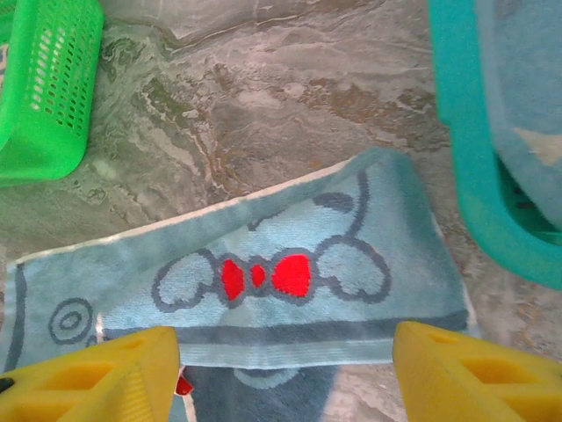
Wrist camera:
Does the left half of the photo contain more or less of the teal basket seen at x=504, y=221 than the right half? Less.
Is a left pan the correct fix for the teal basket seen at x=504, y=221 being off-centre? No.
